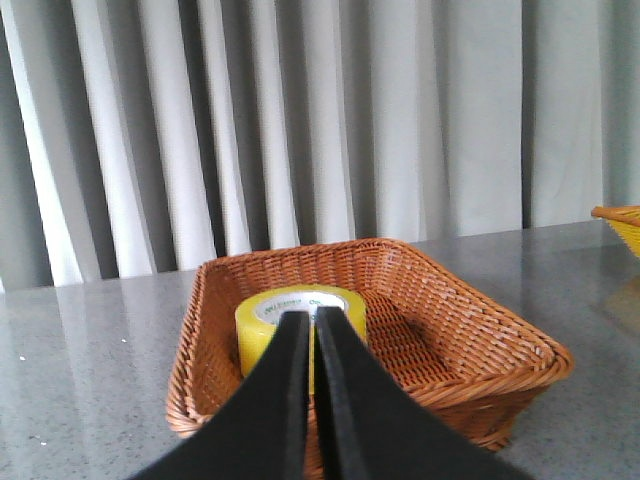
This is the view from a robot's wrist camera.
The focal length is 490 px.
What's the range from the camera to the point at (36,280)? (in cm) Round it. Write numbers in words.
seventy-four centimetres
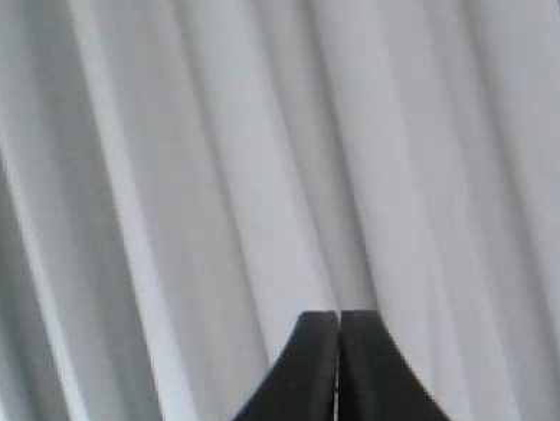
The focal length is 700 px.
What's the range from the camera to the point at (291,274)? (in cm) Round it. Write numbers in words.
eighty centimetres
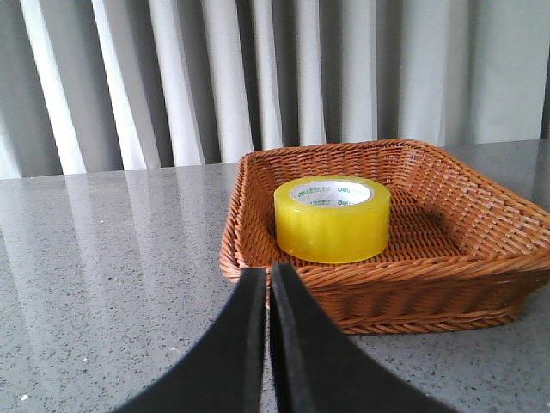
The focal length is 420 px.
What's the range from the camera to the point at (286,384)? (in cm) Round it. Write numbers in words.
eight centimetres
